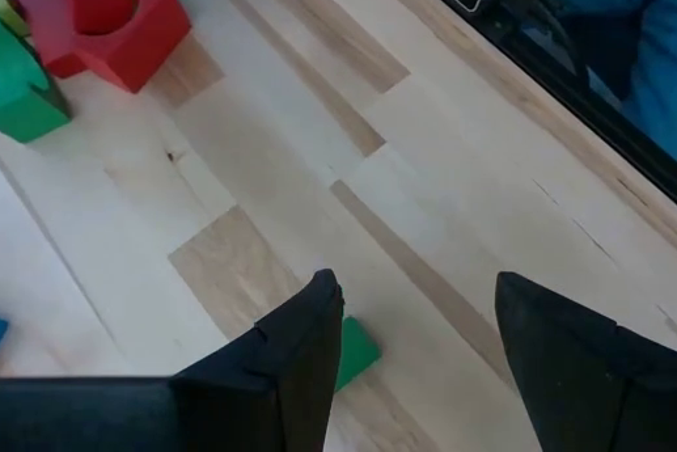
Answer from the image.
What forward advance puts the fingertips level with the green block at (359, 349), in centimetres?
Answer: 6.9 cm
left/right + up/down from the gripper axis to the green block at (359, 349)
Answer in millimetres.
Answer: left: 20 mm and down: 68 mm
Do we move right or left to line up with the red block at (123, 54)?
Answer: left
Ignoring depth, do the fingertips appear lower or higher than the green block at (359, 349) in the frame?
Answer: higher
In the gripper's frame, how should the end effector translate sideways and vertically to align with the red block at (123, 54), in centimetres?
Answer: left: 15.5 cm and up: 6.2 cm
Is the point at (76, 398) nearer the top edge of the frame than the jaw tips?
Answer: no
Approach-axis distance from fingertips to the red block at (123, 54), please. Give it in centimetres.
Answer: 15.8 cm
